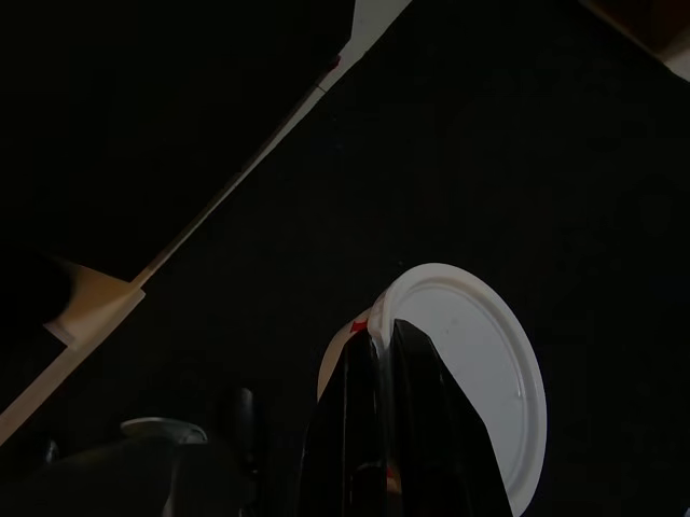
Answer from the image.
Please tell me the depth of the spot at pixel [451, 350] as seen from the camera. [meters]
~0.131 m
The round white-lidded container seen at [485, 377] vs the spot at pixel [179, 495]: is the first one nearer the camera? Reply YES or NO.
YES
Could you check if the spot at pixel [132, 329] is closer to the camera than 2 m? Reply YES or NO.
YES
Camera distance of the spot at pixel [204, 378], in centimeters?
~65.3 cm
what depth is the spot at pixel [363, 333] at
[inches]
~3.9 in
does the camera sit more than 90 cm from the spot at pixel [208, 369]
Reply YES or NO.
NO
